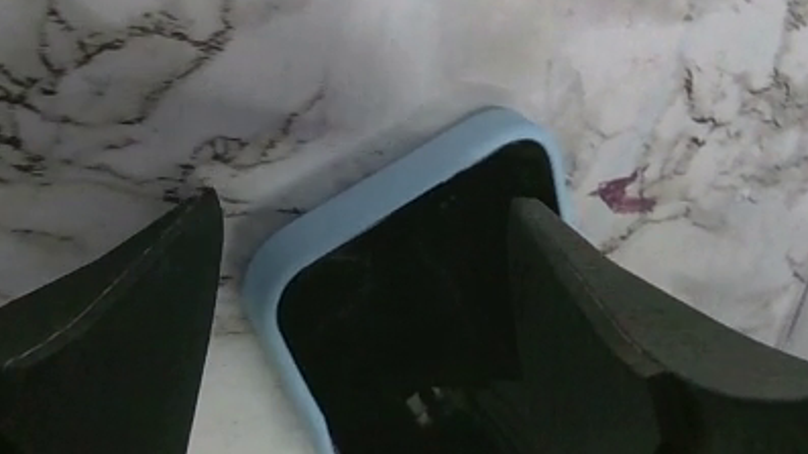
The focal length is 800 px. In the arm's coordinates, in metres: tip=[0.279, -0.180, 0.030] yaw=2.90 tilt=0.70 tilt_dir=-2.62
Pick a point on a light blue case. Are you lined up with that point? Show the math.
Light blue case: pixel (479, 135)
Going straight down, the gripper lands at: (320, 177)
Offset right in the picture ≈ 0.034 m
Offset up in the picture ≈ 0.004 m
Picture right, in the arm's axes = (cos(yaw), sin(yaw)) = (cos(2.90), sin(2.90)) = (-0.971, 0.239)
Picture up, in the arm's axes = (-sin(yaw), cos(yaw)) = (-0.239, -0.971)
Move = offset right · picture right + offset up · picture up = 0.034 · (-0.971, 0.239) + 0.004 · (-0.239, -0.971) = (-0.034, 0.004) m
Goal = tip + move = (0.279, -0.180) + (-0.034, 0.004) = (0.245, -0.176) m
Length of the move = √((-0.034)² + 0.004²) = 0.034 m
Lined up (within 0.02 m)? 0.034 ≥ 0.02, so no
